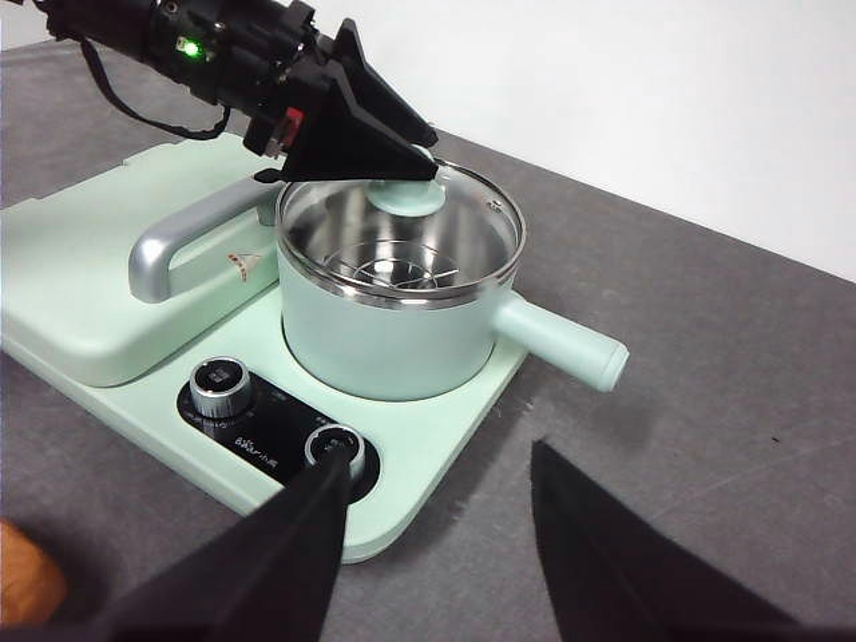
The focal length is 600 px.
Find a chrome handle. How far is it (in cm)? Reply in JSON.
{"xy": [158, 244], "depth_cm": 36.4}
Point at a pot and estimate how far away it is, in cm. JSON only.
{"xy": [396, 270], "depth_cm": 42.5}
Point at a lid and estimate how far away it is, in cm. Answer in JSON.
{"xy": [361, 237], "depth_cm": 42.7}
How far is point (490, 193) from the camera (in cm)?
41.5
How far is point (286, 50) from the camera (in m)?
0.31
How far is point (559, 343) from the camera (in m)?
0.36
